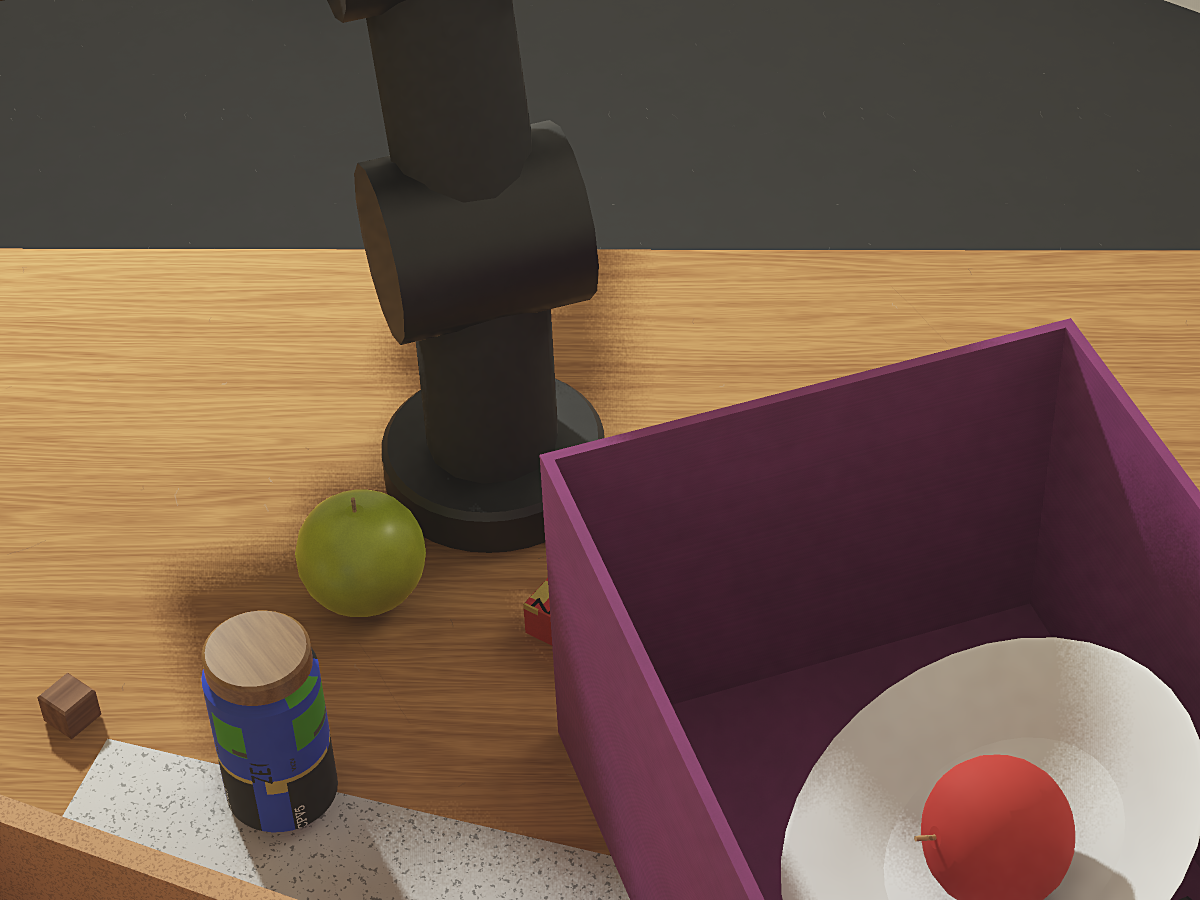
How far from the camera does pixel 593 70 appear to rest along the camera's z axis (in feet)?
10.752

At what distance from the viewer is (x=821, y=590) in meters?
1.405

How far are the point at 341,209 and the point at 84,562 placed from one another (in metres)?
1.590

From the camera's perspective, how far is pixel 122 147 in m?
3.187

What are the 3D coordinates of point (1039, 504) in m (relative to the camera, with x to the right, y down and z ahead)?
(0.251, 0.031, 1.419)

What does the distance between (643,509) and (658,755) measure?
0.181 m

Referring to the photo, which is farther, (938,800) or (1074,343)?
(1074,343)

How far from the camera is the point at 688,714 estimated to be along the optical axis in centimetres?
142.3

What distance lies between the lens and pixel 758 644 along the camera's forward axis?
55.86 inches

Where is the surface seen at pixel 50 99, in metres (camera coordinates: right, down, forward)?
(-0.724, -0.462, 3.268)

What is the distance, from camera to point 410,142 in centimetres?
137.9

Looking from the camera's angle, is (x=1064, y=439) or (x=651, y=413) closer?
(x=1064, y=439)

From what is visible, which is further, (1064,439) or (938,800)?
(1064,439)

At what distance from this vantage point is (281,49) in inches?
131.30

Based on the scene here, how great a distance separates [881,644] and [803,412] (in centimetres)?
21.1

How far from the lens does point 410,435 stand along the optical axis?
1.554m

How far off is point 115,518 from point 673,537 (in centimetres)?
41.0

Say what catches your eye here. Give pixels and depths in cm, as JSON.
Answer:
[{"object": "jar", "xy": [269, 721], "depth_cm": 130.4}]
